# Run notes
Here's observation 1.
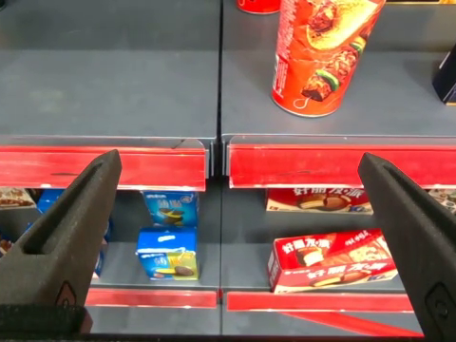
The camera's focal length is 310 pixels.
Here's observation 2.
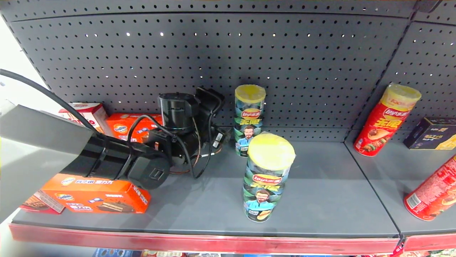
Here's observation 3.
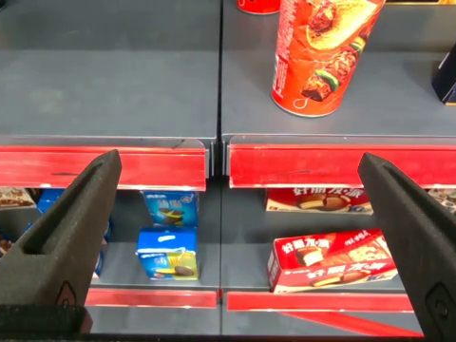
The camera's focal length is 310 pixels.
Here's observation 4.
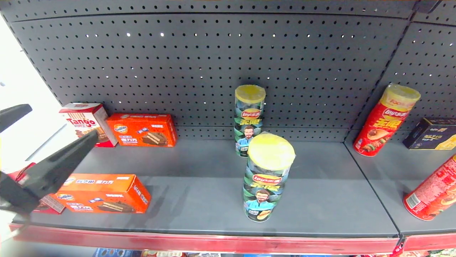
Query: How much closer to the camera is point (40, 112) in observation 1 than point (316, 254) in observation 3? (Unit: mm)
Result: 223 mm
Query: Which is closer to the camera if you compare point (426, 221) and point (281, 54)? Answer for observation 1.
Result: Point (426, 221)
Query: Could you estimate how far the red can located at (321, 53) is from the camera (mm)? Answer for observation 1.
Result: Approximately 235 mm
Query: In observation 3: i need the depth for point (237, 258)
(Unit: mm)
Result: Approximately 612 mm
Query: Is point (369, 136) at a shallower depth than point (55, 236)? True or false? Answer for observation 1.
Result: False
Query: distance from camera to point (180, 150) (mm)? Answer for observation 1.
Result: Approximately 265 mm
